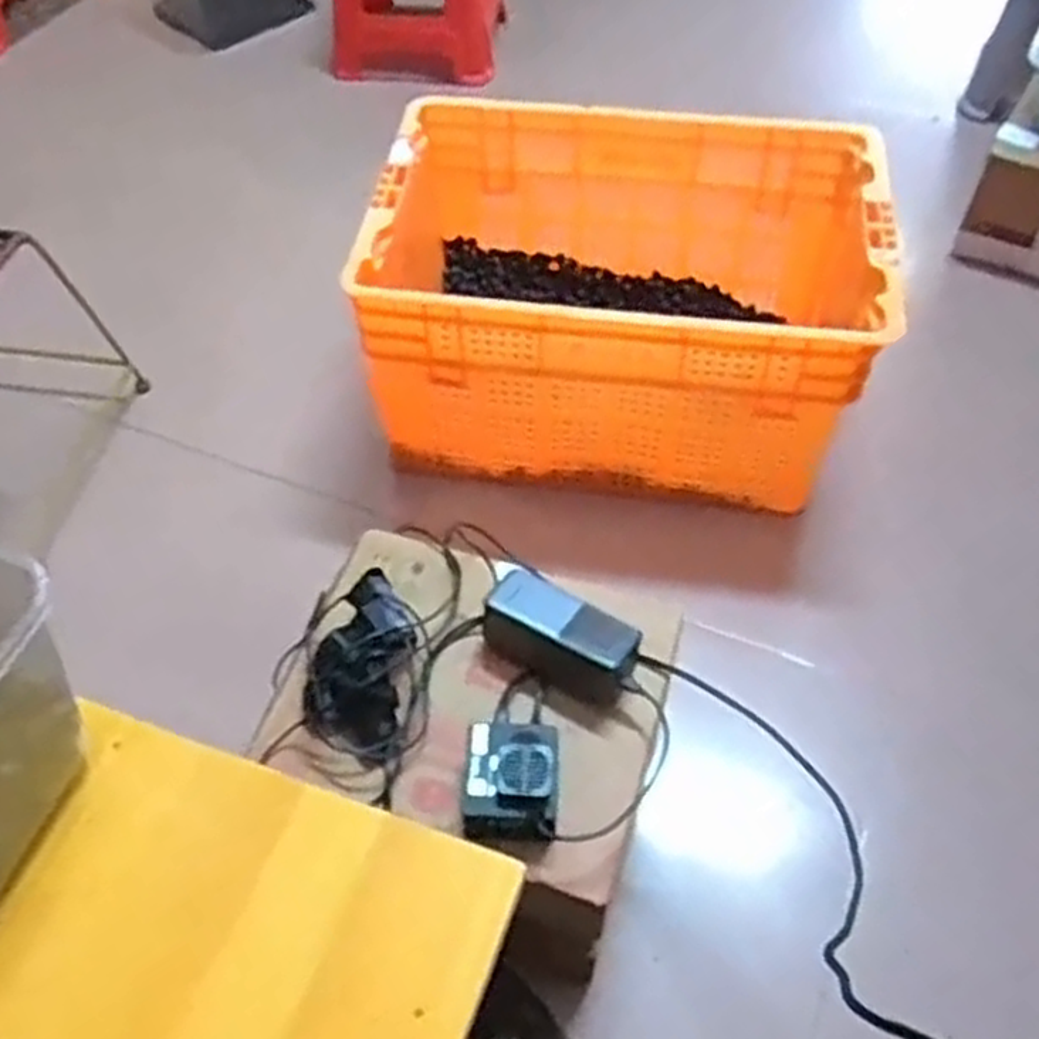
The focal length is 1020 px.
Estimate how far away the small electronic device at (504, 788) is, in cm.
77.8
